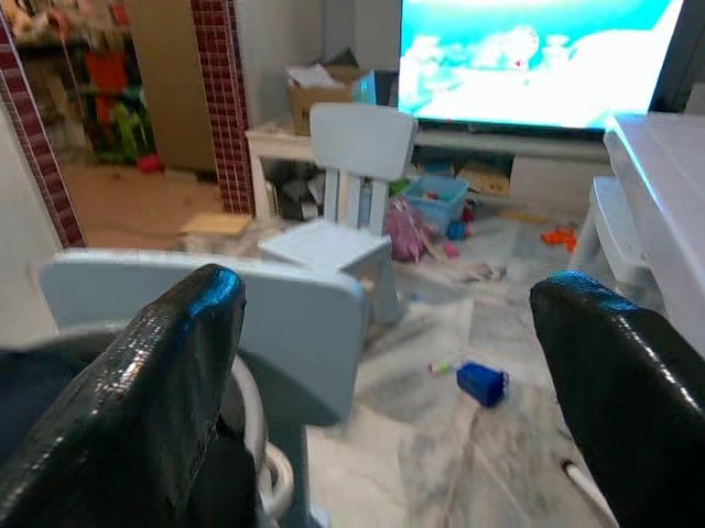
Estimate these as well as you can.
The spot at (317,362) vs the spot at (169,362): how much deeper into the scene is the first in centimetres? Digits only.
Answer: 42.7
The spot at (510,446) vs the spot at (176,359): how much deeper into the scene is the first in centimetres? Digits only.
Answer: 99.5
Please estimate how far the spot at (161,330) lies from the spot at (510,446). (Unit: centimetres) Digits only.
Answer: 116.2
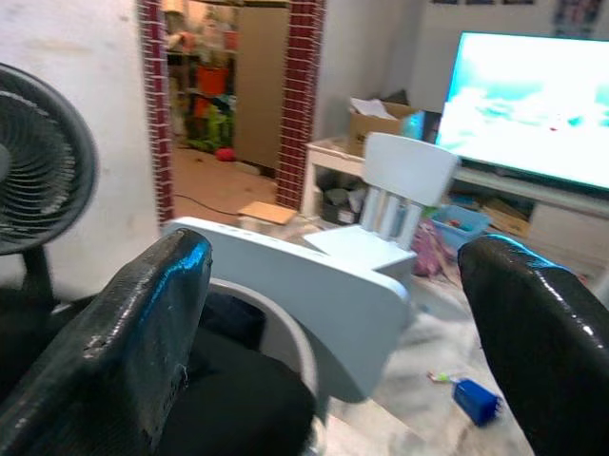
The spot at (154,131) vs the spot at (11,211): how much deeper into the scene is the first in centimetres? Digits only.
Answer: 72.3
Please estimate how far the spot at (550,278) lies from the spot at (154,131). (Unit: centimetres) Digits only.
Answer: 138.5
